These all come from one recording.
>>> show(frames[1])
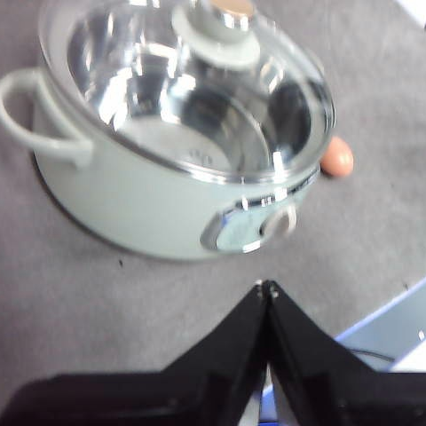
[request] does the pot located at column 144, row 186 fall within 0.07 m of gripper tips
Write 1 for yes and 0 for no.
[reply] 0
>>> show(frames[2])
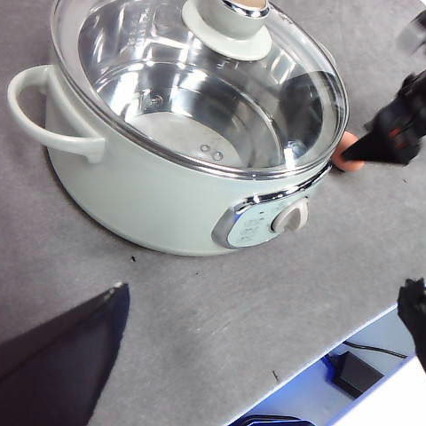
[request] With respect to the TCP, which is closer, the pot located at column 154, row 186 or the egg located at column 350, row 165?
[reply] pot
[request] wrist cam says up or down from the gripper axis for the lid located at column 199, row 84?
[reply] up
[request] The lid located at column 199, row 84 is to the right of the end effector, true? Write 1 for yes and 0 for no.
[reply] 0
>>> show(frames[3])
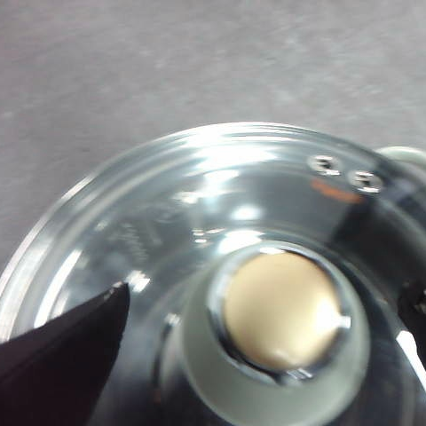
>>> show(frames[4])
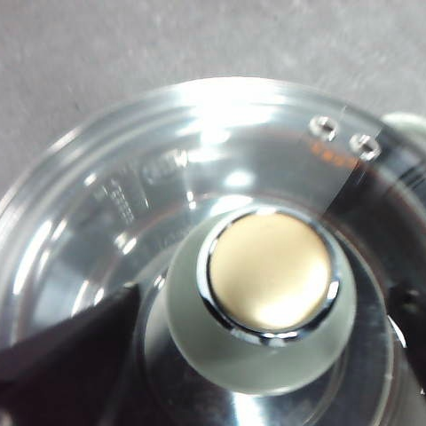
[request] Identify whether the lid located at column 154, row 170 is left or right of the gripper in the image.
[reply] left
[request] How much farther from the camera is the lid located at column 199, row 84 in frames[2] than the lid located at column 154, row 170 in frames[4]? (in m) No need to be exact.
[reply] 0.22
